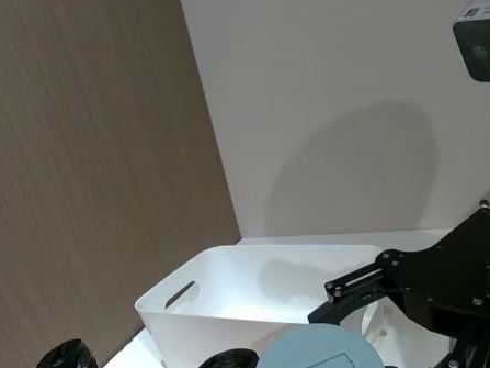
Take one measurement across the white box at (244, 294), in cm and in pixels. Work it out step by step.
True span ~ 28.9 cm
Endpoints: (155, 341), (343, 244)
Span in the image = sqrt((343 - 155)**2 + (341 - 244)**2) = 212 px
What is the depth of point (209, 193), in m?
0.924
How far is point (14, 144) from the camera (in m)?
0.534
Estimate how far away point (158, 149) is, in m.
0.777
